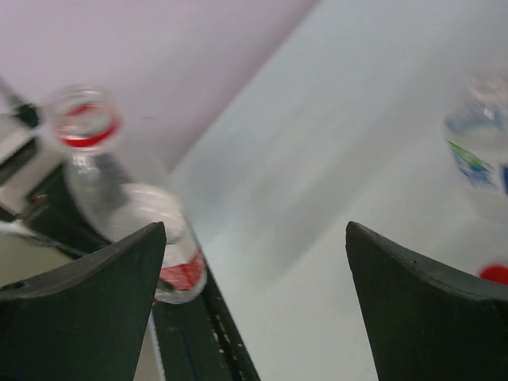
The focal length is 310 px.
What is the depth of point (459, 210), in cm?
34.6
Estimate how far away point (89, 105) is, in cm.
15.8
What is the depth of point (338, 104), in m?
0.549
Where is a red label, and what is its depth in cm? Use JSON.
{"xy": [182, 277], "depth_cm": 26.0}
